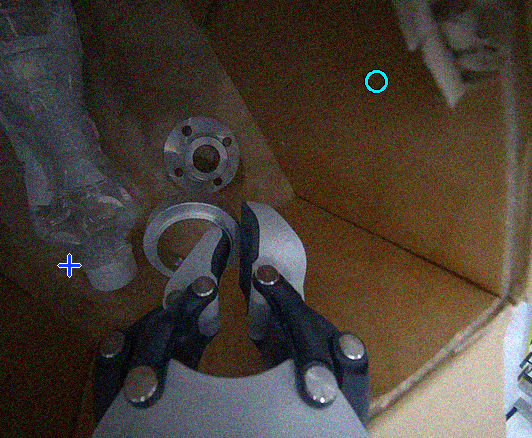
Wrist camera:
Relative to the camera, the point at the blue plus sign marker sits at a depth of 171 mm.
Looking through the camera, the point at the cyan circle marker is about 76 mm away.
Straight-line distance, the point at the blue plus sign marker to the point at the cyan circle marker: 222 mm.
